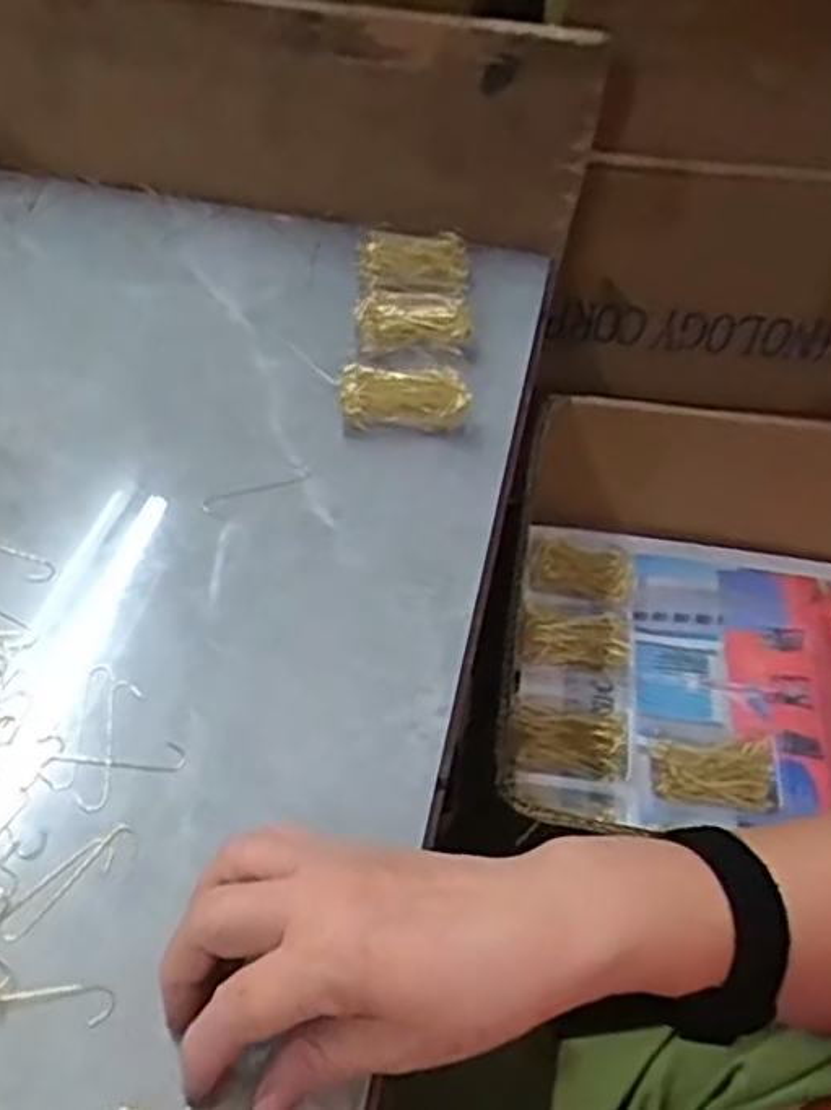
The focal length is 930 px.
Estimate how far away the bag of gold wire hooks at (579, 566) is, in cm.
69.8
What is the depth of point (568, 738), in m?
0.60
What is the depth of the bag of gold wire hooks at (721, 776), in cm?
59.5
